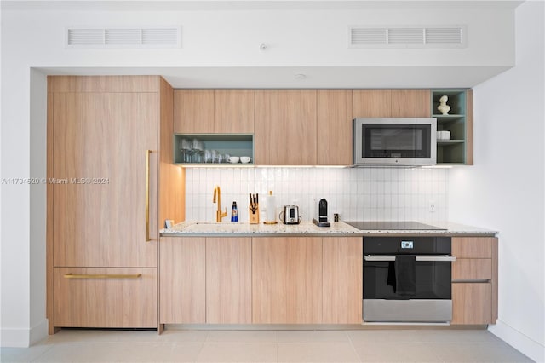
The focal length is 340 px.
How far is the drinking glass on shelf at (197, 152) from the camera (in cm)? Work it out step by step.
Edges: (197, 139), (197, 162)
Actual size ≈ 22.2 cm
Apparent size = 162 - 139 = 23 px
Distance = focal length * actual size / apparent size = 340 * 22.2 / 23 = 328.2 cm
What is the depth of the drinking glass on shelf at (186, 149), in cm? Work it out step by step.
Edges: (184, 138), (186, 163)
Actual size ≈ 23.6 cm
Apparent size = sqrt((186 - 184)^2 + (163 - 138)^2) = 25 px
Distance = focal length * actual size / apparent size = 340 * 23.6 / 25 = 321.0 cm
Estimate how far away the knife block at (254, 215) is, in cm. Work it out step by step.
Edges: (256, 205), (256, 224)
Actual size ≈ 17.9 cm
Apparent size = 224 - 205 = 19 px
Distance = focal length * actual size / apparent size = 340 * 17.9 / 19 = 320.3 cm
